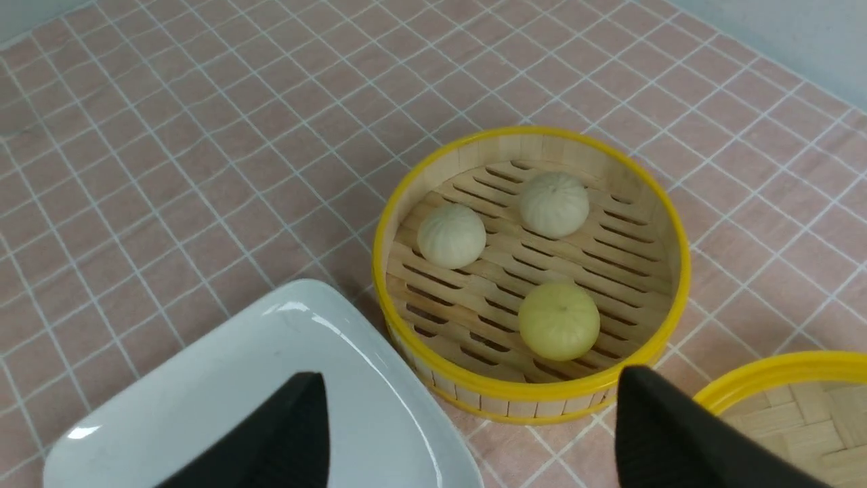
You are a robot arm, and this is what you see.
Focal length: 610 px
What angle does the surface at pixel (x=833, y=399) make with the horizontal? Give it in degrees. 21
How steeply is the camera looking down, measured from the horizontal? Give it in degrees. 56
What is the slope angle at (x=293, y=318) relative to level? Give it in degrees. 21
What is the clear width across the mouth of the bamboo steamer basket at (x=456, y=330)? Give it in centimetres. 21.3
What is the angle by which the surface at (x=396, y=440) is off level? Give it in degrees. 3
